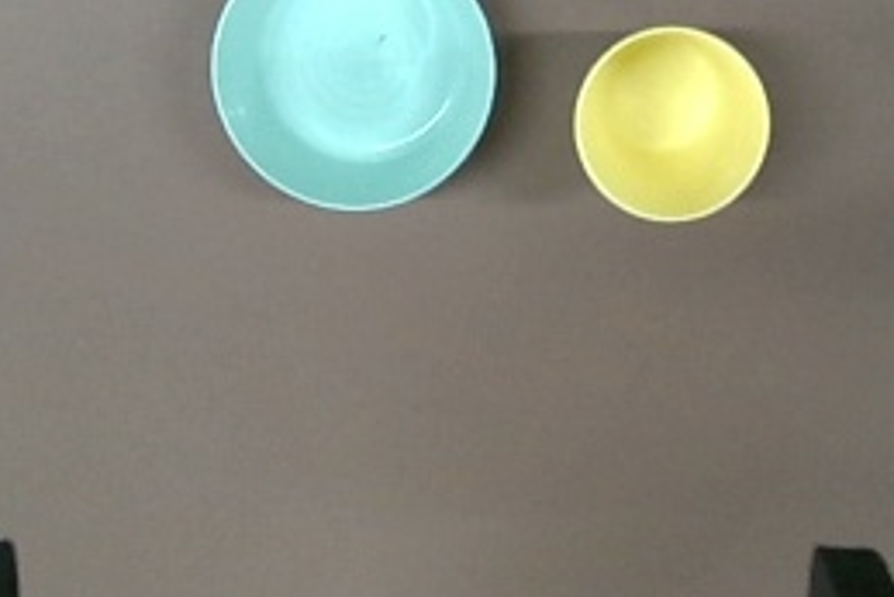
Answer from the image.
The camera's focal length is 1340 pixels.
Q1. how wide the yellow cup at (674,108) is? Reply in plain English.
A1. I'd put it at 0.077 m.

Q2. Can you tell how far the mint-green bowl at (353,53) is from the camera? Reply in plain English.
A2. Looks like 0.606 m.

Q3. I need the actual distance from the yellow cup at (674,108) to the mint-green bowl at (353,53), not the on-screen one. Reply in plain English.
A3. About 0.148 m.

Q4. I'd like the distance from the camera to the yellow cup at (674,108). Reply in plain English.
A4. The camera is 0.564 m from the yellow cup at (674,108).

